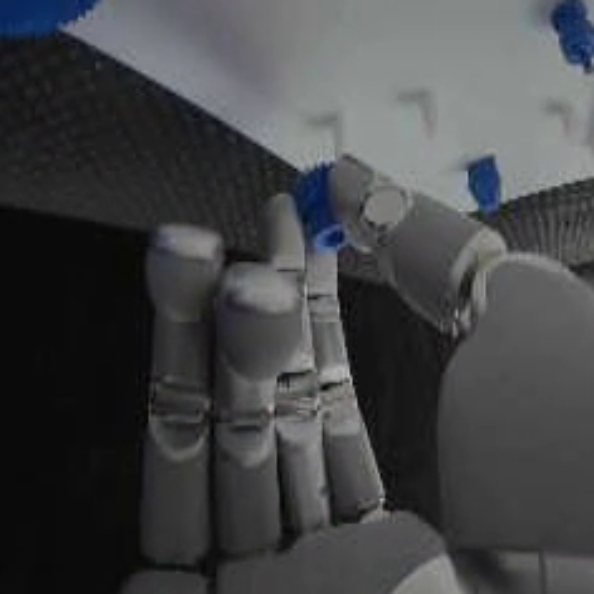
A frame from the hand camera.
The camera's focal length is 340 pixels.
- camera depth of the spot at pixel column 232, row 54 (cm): 11
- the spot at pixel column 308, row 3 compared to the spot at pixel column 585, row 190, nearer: spot at pixel column 308, row 3
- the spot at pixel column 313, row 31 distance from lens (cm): 10
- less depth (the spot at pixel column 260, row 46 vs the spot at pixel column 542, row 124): spot at pixel column 260, row 46
